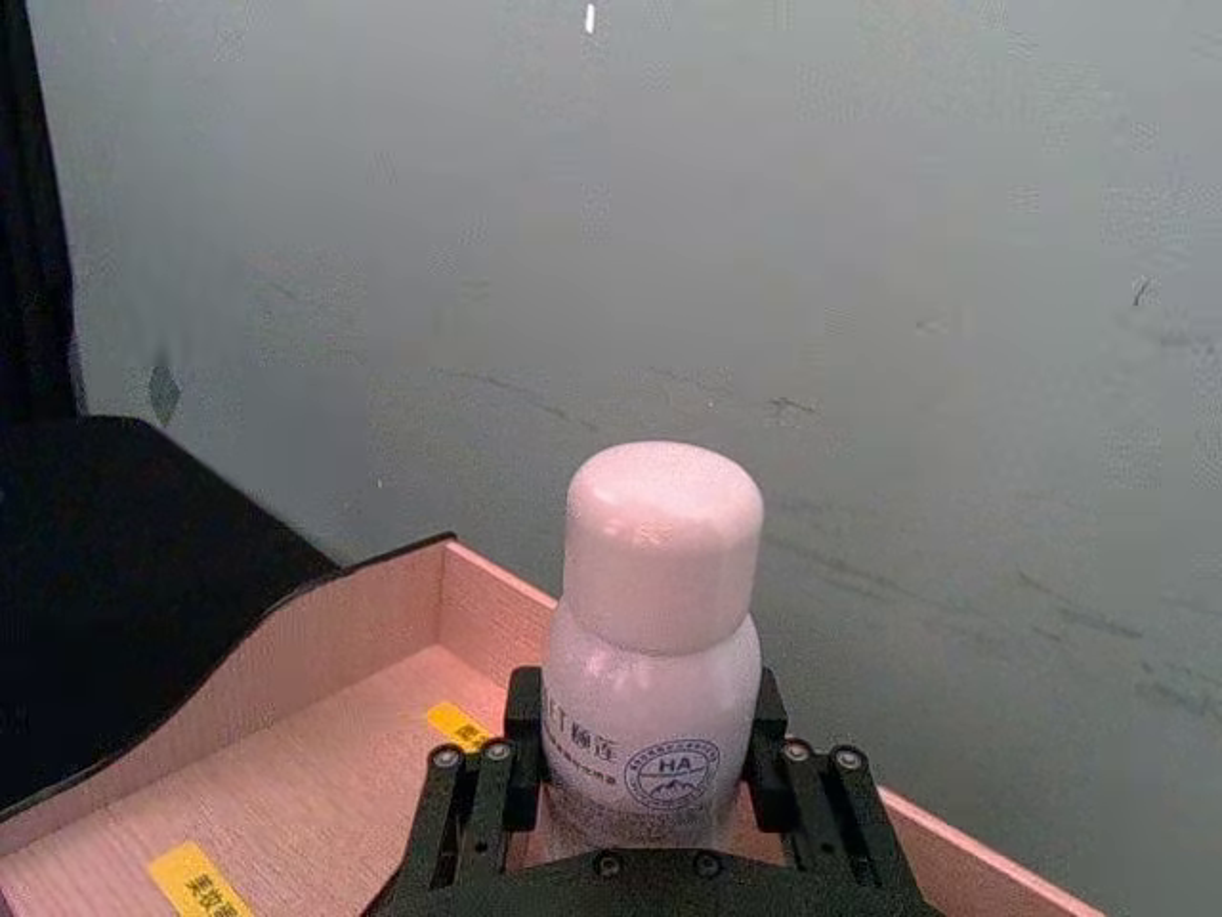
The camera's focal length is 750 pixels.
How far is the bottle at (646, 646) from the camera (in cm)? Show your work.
Physical size ≈ 3.7 cm
Edges: (549, 645), (759, 648)
Apparent size = sqrt((759 - 549)^2 + (648 - 645)^2) = 210 px
Depth = focal length * physical size / apparent size = 750 * 3.7 / 210 = 13.2 cm
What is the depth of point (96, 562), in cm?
51.4
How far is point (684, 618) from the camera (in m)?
0.118
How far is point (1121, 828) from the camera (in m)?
0.264
